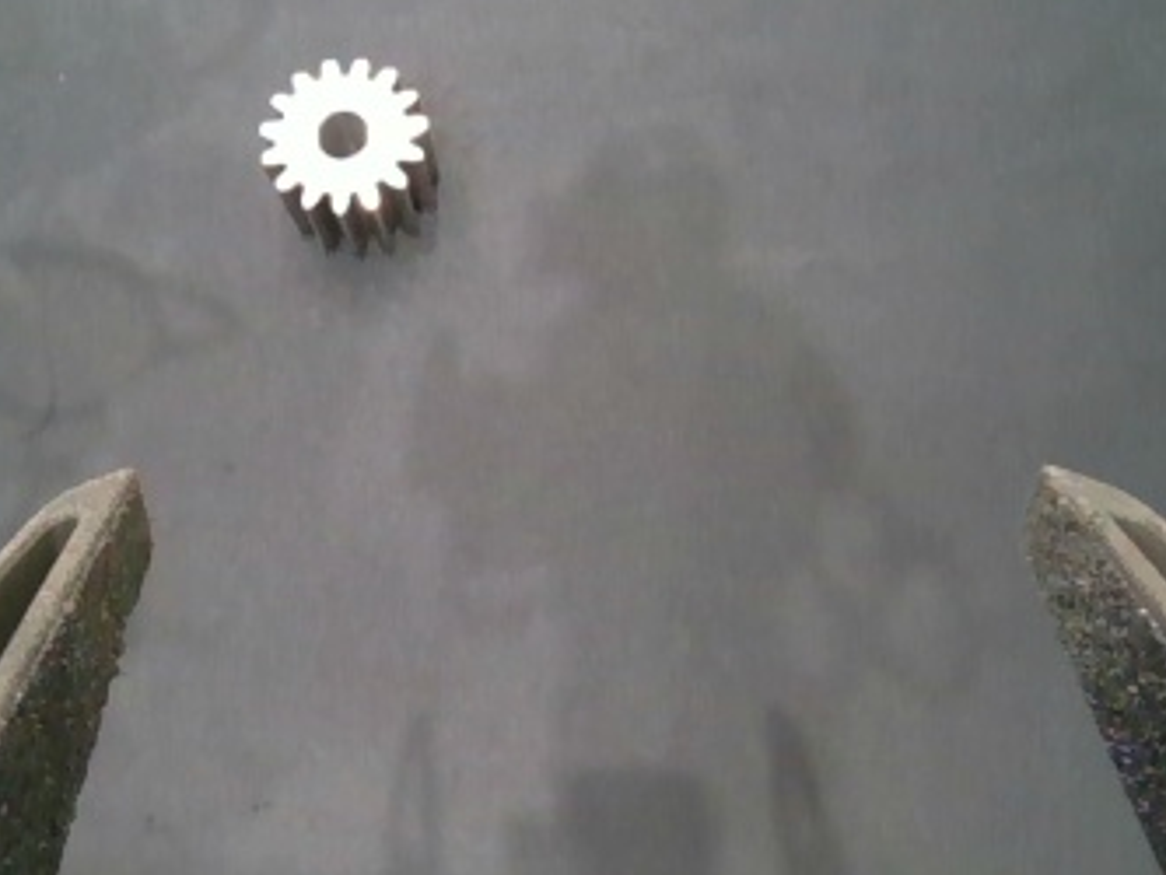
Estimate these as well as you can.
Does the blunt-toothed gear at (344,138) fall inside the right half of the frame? no
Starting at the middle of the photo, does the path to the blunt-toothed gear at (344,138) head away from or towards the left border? towards
